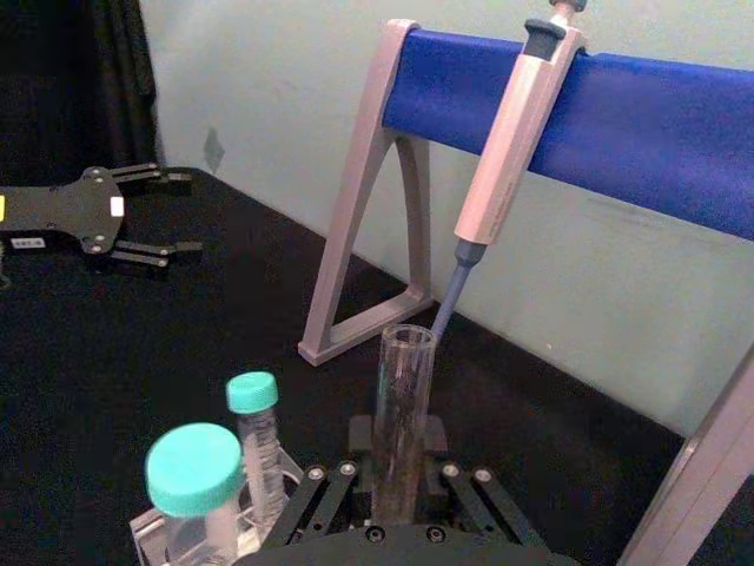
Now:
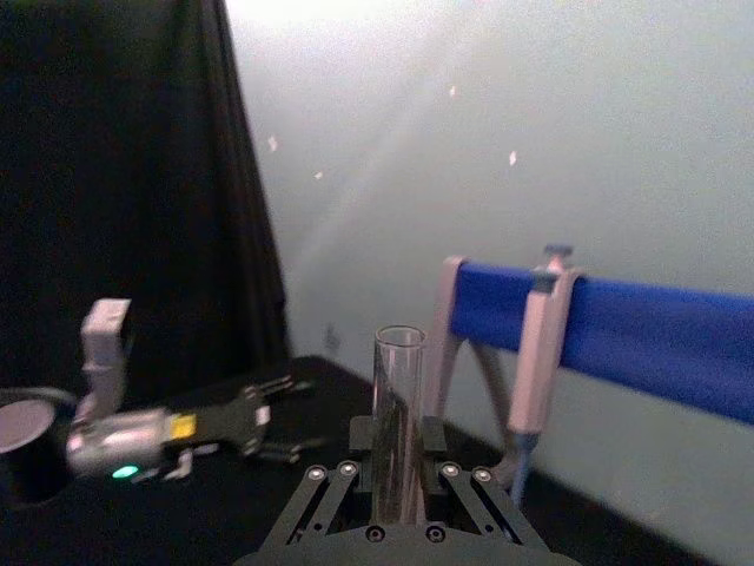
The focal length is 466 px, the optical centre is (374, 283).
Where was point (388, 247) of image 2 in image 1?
[298, 24]
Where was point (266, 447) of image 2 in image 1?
[121, 246]
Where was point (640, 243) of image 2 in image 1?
[633, 36]
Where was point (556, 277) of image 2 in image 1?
[561, 35]
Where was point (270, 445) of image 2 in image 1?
[127, 244]
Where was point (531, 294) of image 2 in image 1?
[521, 58]
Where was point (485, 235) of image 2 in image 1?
[433, 14]
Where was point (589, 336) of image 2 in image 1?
[576, 130]
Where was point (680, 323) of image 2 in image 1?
[709, 114]
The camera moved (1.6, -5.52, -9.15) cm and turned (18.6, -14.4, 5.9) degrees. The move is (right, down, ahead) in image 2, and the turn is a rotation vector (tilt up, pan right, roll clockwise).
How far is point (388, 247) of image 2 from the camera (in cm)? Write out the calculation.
Same point in image 1: (298, 24)
Lens distortion: small
Corrected for the turn = (298, 24) rotated by (-18.6, 14.4, -5.9) degrees = (403, 201)
Disparity in y = 201 - 247 = -46 px
Pixels from centre = 201 - 283 = -82 px
Depth = (focal length * move down - pixels from centre * move ahead) / disparity = (466 * (-5.52) - (-82) * (-9.15)) / (-46) = (-2572.32 - 750.3) / (-46) = -3322.62 / (-46) = 72.2 cm
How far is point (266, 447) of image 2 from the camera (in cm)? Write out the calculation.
Same point in image 1: (121, 246)
Lens distortion: small
Corrected for the turn = (121, 246) rotated by (-18.6, 14.4, -5.9) degrees = (257, 416)
Disparity in y = 416 - 447 = -31 px
Pixels from centre = 416 - 283 = 133 px
Depth = (focal length * move down - pixels from centre * move ahead) / disparity = (466 * (-5.52) - 133 * (-9.15)) / (-31) = (-2572.32 - (-1216.95)) / (-31) = -1355.37 / (-31) = 43.7 cm
